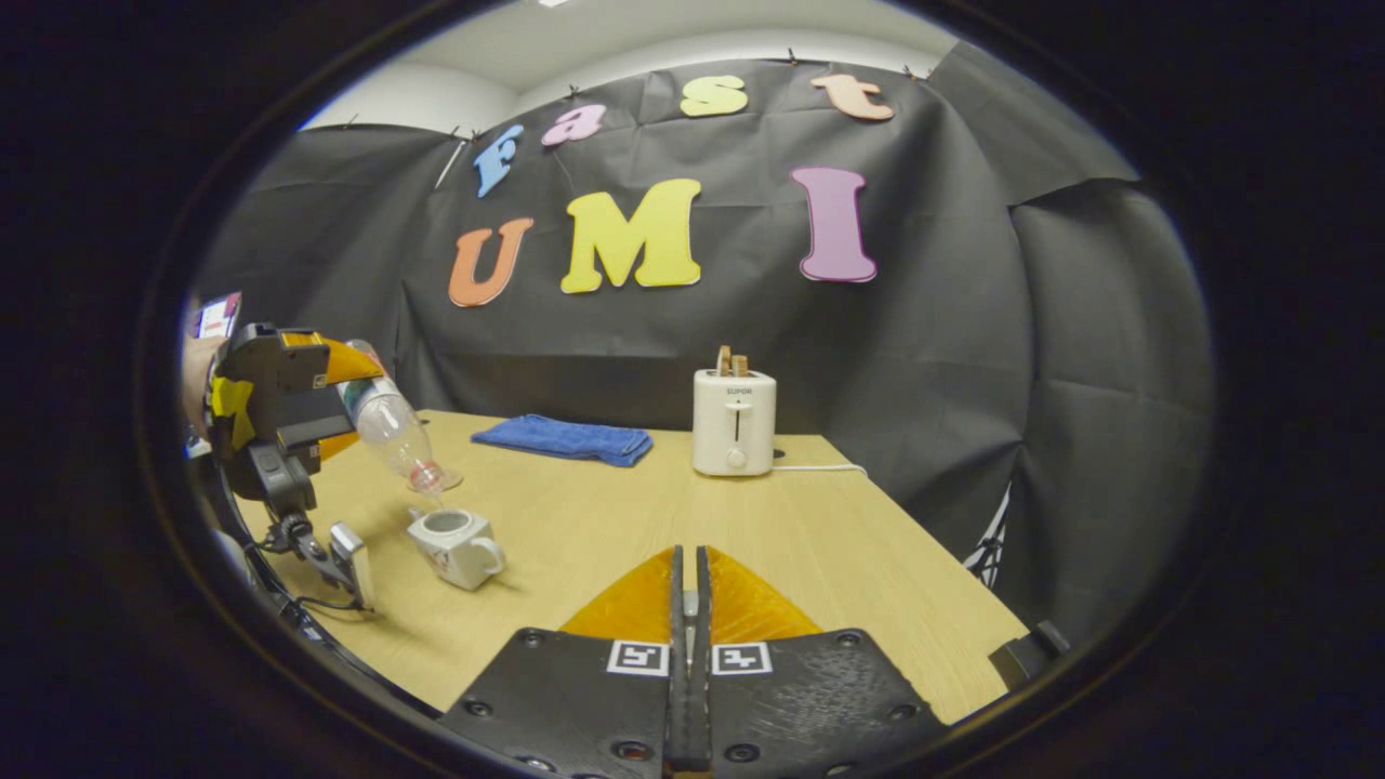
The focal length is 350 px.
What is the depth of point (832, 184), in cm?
56.0
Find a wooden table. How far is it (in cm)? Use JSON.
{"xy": [822, 541], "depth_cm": 31.9}
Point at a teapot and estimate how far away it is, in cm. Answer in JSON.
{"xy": [454, 544], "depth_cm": 18.7}
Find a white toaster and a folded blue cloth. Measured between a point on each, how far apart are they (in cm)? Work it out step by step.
White toaster: at (733, 422), depth ≈ 50.6 cm
Folded blue cloth: at (563, 438), depth ≈ 63.6 cm
Gap across the image ≈ 31.8 cm
Depth gap = 63.6 - 50.6 = 13.0 cm
Straight-line distance = sqrt(gap across the image^2 + depth gap^2) = sqrt(31.8^2 + 13.0^2) = 34.4 cm
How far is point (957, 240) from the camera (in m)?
0.499
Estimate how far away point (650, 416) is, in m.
0.791
